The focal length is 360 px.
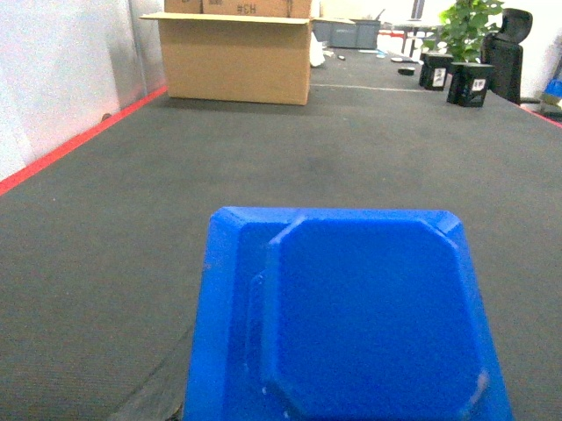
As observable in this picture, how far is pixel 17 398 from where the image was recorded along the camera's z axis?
29.7 cm

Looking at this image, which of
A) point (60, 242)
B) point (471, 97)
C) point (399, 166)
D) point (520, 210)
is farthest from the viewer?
point (471, 97)

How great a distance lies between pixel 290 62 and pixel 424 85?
0.73 m

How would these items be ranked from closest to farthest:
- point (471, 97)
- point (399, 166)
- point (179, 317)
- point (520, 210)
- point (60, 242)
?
point (179, 317) → point (60, 242) → point (520, 210) → point (399, 166) → point (471, 97)

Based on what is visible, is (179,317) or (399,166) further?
(399,166)

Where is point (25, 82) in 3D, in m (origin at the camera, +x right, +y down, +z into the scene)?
(-0.514, -0.268, 0.691)

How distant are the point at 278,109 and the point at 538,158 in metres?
0.71

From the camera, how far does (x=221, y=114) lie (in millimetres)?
1033

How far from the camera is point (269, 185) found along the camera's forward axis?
2.130 ft

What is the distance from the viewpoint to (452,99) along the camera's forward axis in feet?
4.19

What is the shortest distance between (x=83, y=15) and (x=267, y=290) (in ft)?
3.48

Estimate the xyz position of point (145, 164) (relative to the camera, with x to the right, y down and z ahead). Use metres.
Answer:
(-0.289, -0.111, 0.715)

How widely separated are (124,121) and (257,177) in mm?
502

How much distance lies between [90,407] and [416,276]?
32.8 cm

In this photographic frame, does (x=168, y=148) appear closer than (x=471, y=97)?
Yes

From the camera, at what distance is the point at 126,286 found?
0.41m

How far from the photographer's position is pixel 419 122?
41.44 inches

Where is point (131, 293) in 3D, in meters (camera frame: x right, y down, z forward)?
(-0.178, 0.084, 0.401)

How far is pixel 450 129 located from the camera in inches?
39.48

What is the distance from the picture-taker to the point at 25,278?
41.6cm

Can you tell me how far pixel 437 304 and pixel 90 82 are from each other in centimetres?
105.5

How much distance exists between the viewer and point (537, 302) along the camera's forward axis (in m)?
0.41

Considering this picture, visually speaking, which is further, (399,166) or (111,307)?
(399,166)
